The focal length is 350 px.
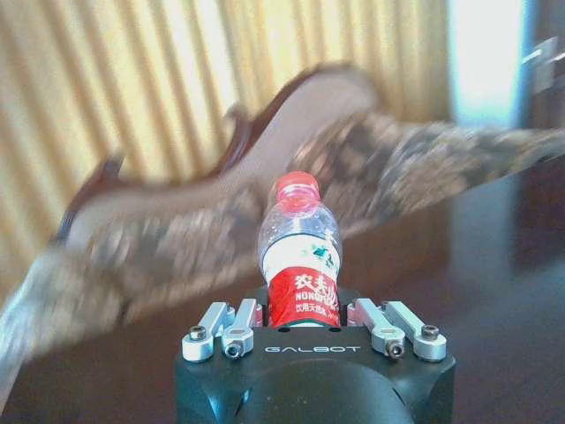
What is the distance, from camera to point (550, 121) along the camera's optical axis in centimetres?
178.8

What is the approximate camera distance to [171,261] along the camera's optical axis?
4.060 feet

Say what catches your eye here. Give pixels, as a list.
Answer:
- small clear bottle [300,256]

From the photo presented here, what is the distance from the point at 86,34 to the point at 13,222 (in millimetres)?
865

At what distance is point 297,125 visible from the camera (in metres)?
1.561

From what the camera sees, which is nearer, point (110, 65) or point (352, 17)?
point (110, 65)

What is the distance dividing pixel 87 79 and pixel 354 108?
115.8 cm

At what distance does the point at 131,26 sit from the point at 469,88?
177.1 centimetres

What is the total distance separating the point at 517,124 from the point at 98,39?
199.0 centimetres

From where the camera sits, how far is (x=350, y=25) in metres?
1.809

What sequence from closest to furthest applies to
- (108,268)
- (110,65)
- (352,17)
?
(108,268) → (110,65) → (352,17)

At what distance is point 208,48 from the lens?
5.153ft

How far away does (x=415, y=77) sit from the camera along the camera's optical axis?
2012 mm

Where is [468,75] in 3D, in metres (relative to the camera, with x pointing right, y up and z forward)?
(1.035, 0.792, 1.940)

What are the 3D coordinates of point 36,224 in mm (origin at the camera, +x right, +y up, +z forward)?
(-1108, -38, 1543)

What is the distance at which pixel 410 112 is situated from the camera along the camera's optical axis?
6.887 ft

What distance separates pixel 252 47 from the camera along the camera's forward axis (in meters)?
1.653

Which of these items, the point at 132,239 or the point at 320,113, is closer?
the point at 132,239
